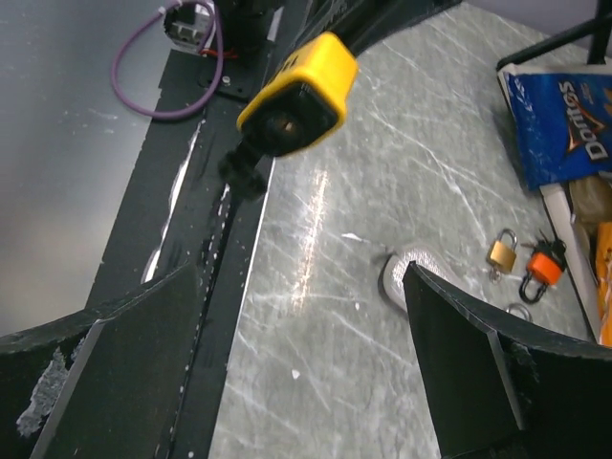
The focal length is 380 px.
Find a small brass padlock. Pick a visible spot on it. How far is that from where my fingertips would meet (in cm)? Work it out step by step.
Where the fingertips would meet: pixel (299, 274), depth ~ 14.9 cm
Small brass padlock: pixel (502, 255), depth ~ 51.6 cm
Ahead = object depth - fingertip depth = 51.6 - 14.9 = 36.7 cm
Right of the fingertips ~ 26.7 cm
Down from the fingertips ~ 2.0 cm
Distance = sqrt(ahead**2 + right**2 + down**2) = sqrt(36.7**2 + 26.7**2 + 2.0**2) = 45.4 cm
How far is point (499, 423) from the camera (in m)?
0.07
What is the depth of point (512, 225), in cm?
55.0
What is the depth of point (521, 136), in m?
0.55
